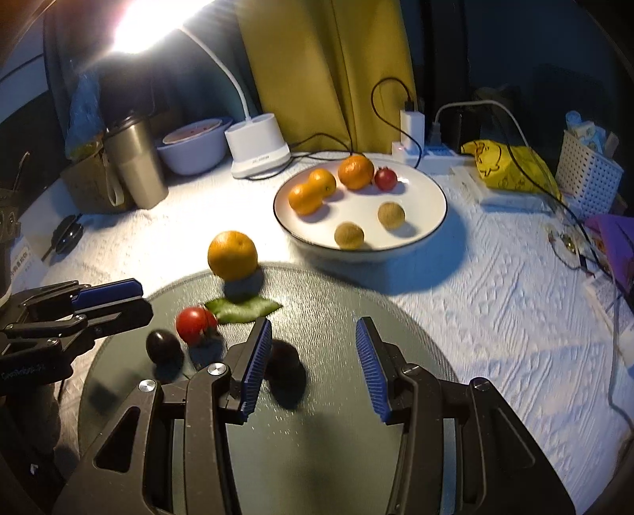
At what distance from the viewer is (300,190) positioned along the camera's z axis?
0.802 ft

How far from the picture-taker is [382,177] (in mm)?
269

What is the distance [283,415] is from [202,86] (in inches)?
22.50

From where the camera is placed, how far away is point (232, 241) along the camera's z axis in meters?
0.189

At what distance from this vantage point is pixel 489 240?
20.8 cm

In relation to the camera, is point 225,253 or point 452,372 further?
point 225,253

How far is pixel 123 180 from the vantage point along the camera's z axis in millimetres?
299

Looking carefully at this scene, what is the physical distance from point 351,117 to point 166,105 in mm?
407

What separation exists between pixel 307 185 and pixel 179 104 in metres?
0.432

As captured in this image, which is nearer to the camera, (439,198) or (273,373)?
(273,373)

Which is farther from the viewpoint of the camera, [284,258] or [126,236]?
[126,236]

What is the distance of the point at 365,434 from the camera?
11.2 cm

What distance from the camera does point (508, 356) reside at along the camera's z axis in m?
0.125

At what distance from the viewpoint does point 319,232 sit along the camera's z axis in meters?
0.240

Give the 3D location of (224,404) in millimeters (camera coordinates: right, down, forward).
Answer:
(-28, 45, 63)

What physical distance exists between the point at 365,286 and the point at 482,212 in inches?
7.23

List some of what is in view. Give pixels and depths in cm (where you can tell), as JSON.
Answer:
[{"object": "lilac bowl", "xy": [194, 147], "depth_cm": 34.4}, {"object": "red tomato", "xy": [193, 325], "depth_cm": 15.2}, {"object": "green leaf", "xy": [242, 306], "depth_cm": 18.8}, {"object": "yellow bag", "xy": [507, 166], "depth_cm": 20.7}, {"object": "white plate", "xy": [416, 234]}, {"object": "loose orange", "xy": [233, 256], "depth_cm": 18.5}]

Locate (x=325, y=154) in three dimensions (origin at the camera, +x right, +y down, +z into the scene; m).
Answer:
(0.021, -0.183, 0.399)
